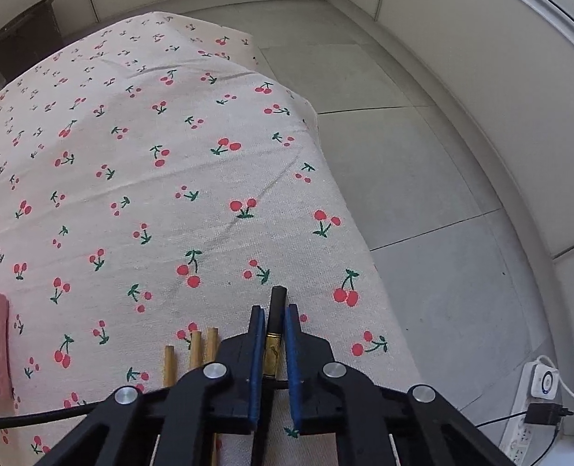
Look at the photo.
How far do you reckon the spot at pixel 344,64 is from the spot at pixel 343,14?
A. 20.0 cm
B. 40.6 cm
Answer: B.
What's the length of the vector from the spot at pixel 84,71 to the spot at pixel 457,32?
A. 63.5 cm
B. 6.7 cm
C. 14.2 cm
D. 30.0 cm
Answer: A.
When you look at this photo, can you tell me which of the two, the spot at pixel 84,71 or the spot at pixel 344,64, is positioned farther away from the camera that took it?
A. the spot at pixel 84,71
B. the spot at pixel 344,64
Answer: B.
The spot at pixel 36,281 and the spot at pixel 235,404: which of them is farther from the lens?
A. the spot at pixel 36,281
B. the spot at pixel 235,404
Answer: A.
